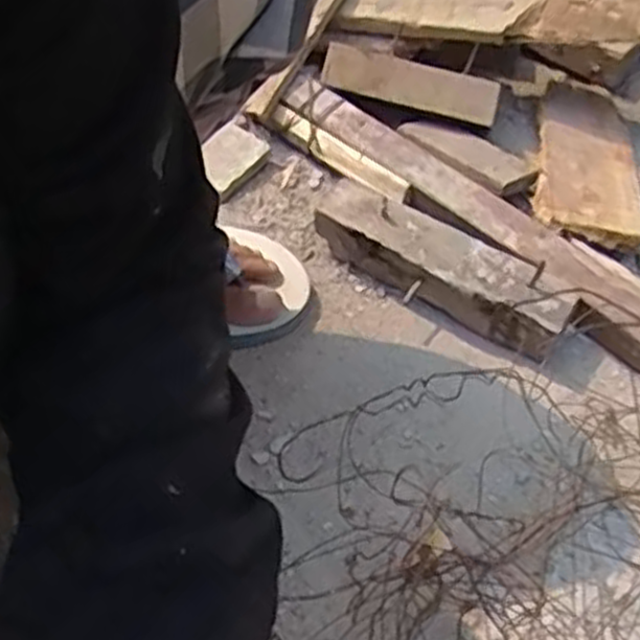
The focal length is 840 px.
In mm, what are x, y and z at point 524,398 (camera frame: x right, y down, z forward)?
(141, 54, 577)

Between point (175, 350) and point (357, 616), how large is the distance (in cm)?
22.2

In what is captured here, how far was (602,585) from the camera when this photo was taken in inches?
19.37

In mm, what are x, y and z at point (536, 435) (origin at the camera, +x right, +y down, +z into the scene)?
(144, 77, 558)

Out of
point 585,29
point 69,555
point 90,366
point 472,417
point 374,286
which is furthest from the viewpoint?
point 585,29

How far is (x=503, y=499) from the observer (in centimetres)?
52.5

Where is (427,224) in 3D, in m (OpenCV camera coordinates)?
(0.080, -0.071, 0.619)

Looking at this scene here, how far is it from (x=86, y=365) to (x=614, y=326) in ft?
1.371

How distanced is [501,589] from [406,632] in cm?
8.1

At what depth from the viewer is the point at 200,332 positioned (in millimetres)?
306

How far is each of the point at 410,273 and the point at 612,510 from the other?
209 millimetres

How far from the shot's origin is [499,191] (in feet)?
2.167

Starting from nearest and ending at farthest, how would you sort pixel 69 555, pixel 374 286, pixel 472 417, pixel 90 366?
pixel 69 555 → pixel 90 366 → pixel 472 417 → pixel 374 286

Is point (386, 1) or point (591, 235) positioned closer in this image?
point (591, 235)

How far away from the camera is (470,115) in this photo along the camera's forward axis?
72.2 cm

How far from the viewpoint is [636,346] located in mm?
575

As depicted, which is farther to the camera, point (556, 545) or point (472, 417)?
point (472, 417)

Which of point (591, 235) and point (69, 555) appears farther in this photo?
point (591, 235)

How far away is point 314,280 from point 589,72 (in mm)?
389

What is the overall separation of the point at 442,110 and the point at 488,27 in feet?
0.261

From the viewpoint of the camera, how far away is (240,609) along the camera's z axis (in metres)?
0.241

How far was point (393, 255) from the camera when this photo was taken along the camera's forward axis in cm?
60.2

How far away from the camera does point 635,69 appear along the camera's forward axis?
0.845m
